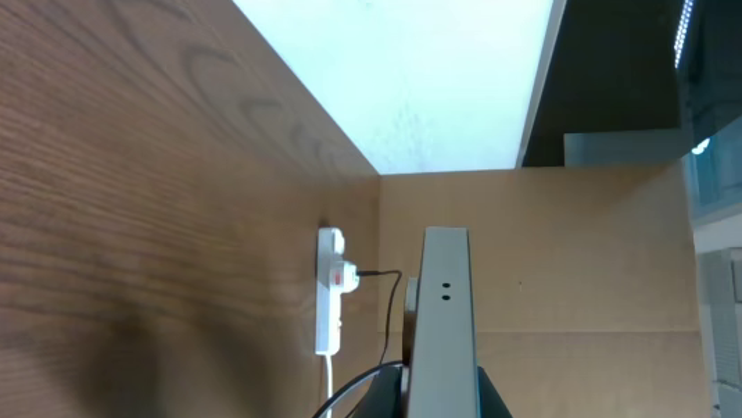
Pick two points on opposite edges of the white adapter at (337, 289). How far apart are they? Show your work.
Real size ≈ 20.3 cm
Edges: (336, 352), (338, 230)
Size in pixels = √((338 - 336)² + (352 - 230)²) = 122 px
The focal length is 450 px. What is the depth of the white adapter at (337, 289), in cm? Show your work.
Depth = focal length · real size / size in pixels = 450 · 20.3 / 122 = 74.9 cm
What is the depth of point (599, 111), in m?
1.026
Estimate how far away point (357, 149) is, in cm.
99.5
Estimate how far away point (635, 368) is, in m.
1.035
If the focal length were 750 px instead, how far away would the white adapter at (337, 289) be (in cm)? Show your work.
Depth = focal length · real size / size in pixels = 750 · 20.3 / 122 = 124.8 cm
